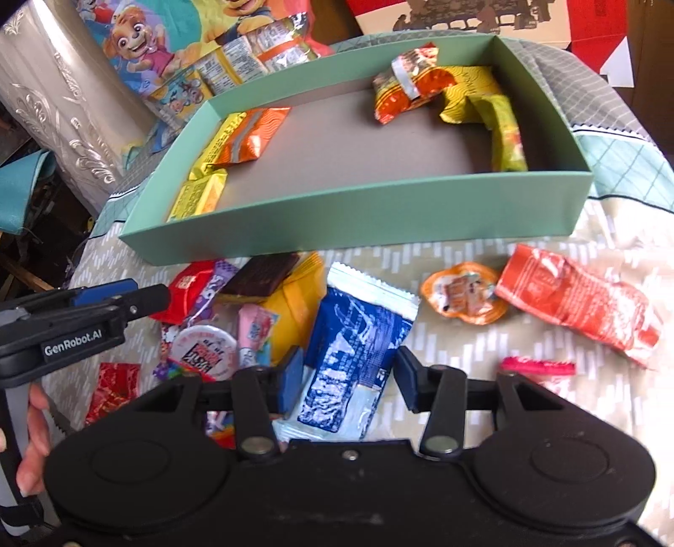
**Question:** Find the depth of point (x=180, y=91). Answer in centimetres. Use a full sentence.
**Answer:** The camera is separated from point (x=180, y=91) by 39.3 centimetres.

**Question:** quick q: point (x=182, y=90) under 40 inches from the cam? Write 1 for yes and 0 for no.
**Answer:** 1

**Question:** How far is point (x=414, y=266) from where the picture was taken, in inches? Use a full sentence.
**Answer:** The camera sees point (x=414, y=266) at a depth of 7.9 inches.

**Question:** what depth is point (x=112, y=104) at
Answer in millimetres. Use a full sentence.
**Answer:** The range from the camera to point (x=112, y=104) is 452 millimetres.

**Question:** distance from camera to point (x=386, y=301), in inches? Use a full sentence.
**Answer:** The depth of point (x=386, y=301) is 5.6 inches.

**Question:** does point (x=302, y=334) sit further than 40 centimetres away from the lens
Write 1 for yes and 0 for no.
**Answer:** 0

